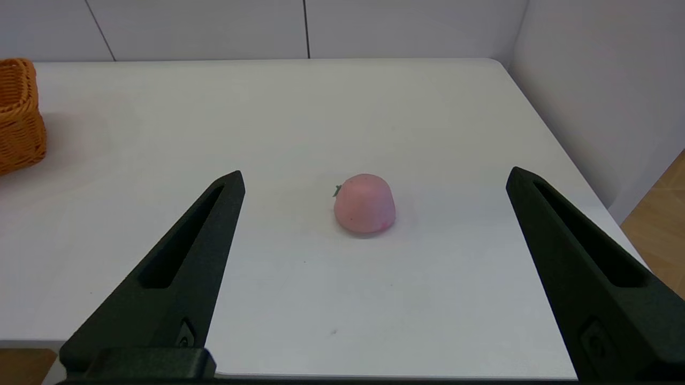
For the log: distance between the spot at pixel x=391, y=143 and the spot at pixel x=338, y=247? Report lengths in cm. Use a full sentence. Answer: Measured point to point, the spot at pixel x=391, y=143 and the spot at pixel x=338, y=247 are 17.9cm apart.
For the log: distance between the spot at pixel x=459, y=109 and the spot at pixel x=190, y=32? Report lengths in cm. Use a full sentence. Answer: Measured point to point, the spot at pixel x=459, y=109 and the spot at pixel x=190, y=32 are 50.1cm apart.
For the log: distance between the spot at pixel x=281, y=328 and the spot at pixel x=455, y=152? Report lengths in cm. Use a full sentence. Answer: Measured point to point, the spot at pixel x=281, y=328 and the spot at pixel x=455, y=152 are 28.8cm apart.
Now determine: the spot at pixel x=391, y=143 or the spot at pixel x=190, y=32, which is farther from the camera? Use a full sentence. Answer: For the spot at pixel x=391, y=143 versus the spot at pixel x=190, y=32, the deeper object is the spot at pixel x=190, y=32.
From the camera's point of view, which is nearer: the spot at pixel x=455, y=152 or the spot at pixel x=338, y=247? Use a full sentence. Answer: Between the spot at pixel x=338, y=247 and the spot at pixel x=455, y=152, the nearer to the camera turns out to be the spot at pixel x=338, y=247.
